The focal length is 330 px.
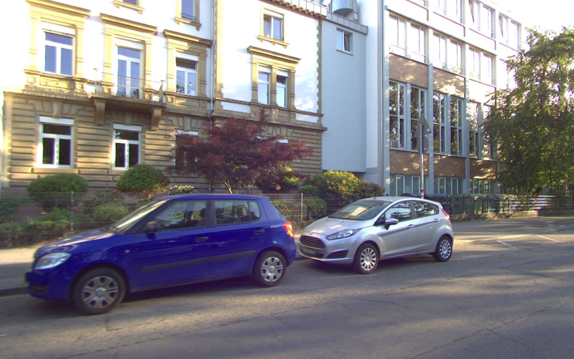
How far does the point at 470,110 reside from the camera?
2719 cm

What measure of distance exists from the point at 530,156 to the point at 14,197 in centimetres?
2821

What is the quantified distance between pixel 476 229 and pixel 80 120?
1743 centimetres

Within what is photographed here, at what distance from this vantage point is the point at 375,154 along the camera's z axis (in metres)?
21.5

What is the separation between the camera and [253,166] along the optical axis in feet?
39.5

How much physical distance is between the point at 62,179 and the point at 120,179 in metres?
1.87

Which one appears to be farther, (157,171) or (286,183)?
(286,183)

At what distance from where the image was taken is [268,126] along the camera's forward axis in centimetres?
1836

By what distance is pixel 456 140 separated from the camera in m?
26.1

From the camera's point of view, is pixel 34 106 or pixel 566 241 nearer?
pixel 566 241

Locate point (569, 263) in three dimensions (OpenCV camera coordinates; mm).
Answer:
(5979, 1716, 6971)

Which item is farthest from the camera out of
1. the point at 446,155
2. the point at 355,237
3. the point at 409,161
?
the point at 446,155

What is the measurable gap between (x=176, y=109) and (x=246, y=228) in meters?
12.5

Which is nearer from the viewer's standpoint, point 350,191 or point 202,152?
point 202,152

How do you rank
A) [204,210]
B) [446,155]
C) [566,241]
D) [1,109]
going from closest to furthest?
1. [204,210]
2. [566,241]
3. [1,109]
4. [446,155]

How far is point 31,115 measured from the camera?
13.3 metres

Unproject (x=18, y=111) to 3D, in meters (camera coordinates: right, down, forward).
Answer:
(-10.76, -2.59, 12.99)

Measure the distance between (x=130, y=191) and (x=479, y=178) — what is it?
26596 millimetres

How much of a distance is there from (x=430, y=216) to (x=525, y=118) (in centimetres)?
1910

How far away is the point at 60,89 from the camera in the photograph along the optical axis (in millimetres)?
13691

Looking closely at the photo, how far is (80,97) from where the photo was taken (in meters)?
13.9

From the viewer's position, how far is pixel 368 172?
2208 cm

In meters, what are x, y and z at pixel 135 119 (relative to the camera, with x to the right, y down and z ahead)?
(-7.10, -2.71, 15.26)
